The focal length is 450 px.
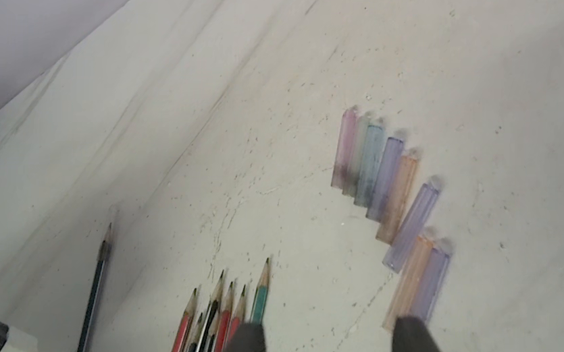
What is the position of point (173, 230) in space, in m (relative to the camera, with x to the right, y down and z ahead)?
(-0.088, 0.038, 0.402)

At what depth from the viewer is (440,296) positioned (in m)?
0.237

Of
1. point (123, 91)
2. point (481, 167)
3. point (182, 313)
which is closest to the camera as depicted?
point (481, 167)

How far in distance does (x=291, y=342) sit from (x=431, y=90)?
0.164 m

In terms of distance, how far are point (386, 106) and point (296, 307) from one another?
12.9 cm

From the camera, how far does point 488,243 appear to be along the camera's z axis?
8.88 inches

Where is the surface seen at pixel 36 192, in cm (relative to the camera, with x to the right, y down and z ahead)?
(-30.6, 1.3, 61.7)

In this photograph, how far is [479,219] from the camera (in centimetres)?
23.0

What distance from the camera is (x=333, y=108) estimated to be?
313mm

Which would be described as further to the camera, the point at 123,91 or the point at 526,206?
the point at 123,91

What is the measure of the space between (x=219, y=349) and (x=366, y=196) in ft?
0.457

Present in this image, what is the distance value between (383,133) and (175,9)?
32.6cm

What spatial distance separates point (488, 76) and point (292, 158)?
14.4 centimetres

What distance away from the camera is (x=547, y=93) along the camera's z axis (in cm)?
21.8

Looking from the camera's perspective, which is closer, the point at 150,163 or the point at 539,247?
the point at 539,247

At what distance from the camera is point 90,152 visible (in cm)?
54.6

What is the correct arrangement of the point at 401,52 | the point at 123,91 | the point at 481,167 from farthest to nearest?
1. the point at 123,91
2. the point at 401,52
3. the point at 481,167

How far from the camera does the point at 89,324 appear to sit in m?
0.442

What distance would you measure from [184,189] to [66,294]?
0.586 feet

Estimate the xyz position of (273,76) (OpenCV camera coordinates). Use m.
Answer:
(-0.006, -0.077, 0.364)

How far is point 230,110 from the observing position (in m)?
0.391

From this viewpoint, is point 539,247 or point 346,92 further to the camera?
point 346,92

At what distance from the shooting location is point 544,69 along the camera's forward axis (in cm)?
22.1
